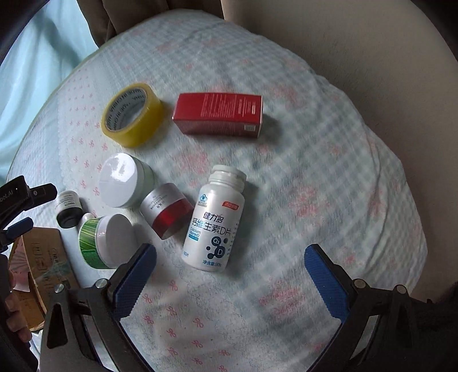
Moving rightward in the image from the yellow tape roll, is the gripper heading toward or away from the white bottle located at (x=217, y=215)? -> toward
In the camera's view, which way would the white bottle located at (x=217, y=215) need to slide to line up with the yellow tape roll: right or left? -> left
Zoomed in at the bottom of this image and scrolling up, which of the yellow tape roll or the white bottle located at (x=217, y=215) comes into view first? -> the white bottle
